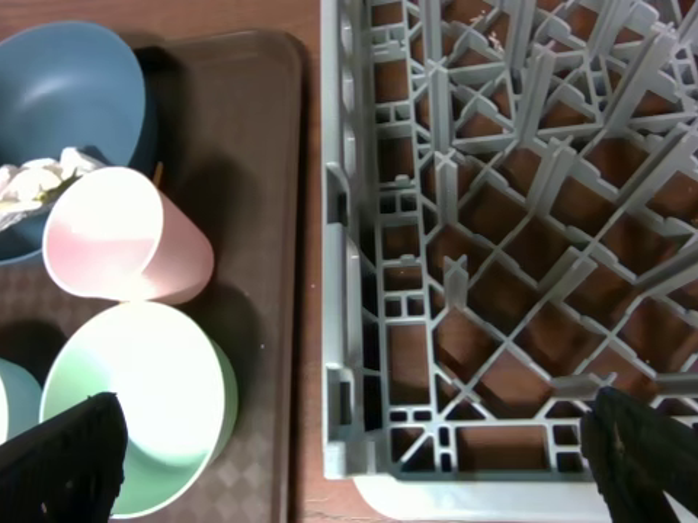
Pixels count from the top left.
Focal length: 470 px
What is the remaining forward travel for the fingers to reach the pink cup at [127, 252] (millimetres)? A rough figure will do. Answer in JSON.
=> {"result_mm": 200}
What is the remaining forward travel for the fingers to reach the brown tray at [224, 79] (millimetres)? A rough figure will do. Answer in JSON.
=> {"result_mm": 335}
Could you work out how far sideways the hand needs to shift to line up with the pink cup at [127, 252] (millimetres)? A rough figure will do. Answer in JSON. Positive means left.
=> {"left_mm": 141}
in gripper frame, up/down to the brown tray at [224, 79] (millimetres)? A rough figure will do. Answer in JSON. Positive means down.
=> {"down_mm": -46}
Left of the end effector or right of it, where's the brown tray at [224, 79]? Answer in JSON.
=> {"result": "left"}
